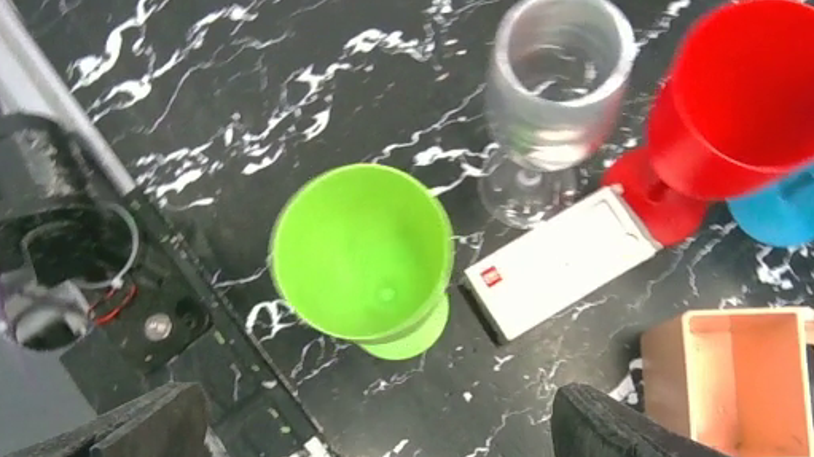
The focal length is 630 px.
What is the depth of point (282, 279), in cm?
29.1
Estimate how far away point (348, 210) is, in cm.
32.2
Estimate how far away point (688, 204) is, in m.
0.438
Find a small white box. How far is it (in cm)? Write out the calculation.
Position in the image: (594, 239)
Edges: (483, 308), (635, 217)
Size in the image = sqrt((635 - 483)^2 + (308 - 217)^2) = 177 px
Physical size ≈ 11.5 cm
Distance = focal length * physical size / size in the image = 630 * 11.5 / 177 = 40.9 cm
